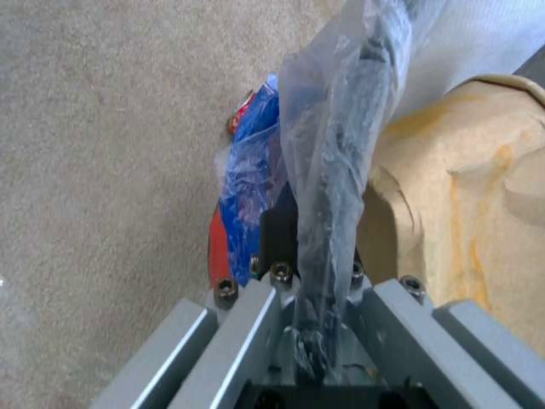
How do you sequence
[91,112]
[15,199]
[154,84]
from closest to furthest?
[15,199], [91,112], [154,84]

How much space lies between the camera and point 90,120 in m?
0.312

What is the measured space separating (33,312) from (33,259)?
0.126ft

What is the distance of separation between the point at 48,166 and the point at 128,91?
0.352ft

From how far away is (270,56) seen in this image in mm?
512

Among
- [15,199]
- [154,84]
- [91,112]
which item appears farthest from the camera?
[154,84]

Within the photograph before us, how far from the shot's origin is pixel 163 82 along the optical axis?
14.47 inches

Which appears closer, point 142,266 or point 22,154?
point 22,154

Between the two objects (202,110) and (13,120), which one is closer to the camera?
(13,120)

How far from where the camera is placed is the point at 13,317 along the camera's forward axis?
26.1 centimetres

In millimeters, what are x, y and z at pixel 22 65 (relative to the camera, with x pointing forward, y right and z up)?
(276, -250, 104)

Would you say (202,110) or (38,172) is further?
(202,110)

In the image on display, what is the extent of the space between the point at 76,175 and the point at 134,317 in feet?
0.453

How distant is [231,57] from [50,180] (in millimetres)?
278

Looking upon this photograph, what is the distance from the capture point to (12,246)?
0.867 feet

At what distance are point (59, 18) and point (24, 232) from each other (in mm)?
174

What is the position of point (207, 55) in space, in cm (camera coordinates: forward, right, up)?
(41.2, -9.7, 16.6)

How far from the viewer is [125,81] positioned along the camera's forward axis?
336mm

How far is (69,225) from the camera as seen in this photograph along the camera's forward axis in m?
0.295

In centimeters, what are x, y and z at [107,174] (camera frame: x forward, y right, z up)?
(32.2, -19.3, 2.6)

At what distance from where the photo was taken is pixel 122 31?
33.6cm

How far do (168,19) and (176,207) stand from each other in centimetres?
19.3

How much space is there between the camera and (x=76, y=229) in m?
0.299
